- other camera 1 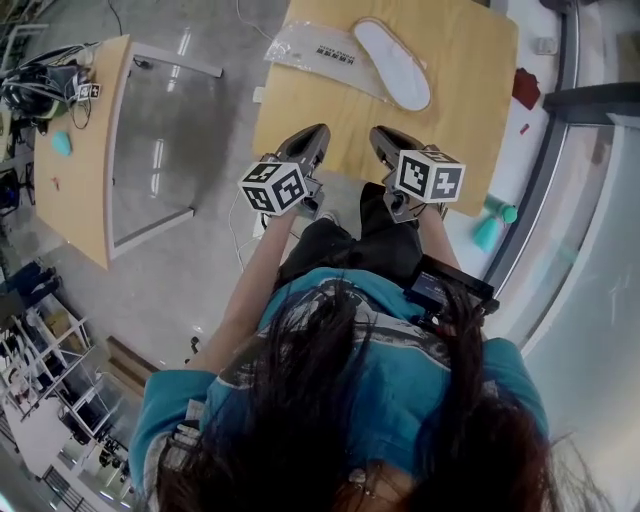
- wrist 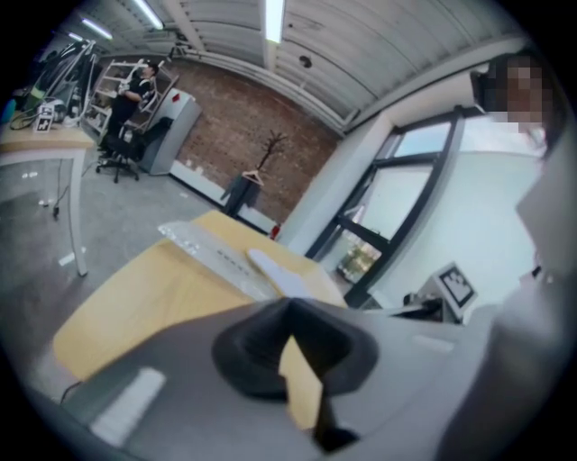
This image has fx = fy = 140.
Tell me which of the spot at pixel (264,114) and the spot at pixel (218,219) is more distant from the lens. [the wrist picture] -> The spot at pixel (264,114)
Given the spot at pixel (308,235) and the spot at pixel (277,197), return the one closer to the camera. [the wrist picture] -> The spot at pixel (308,235)
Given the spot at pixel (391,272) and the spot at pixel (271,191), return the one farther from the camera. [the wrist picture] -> The spot at pixel (271,191)
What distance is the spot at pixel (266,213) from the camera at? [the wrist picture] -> 258cm
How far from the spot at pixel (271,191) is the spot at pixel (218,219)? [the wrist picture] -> 209cm
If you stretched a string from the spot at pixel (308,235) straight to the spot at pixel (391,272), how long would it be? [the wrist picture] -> 100cm
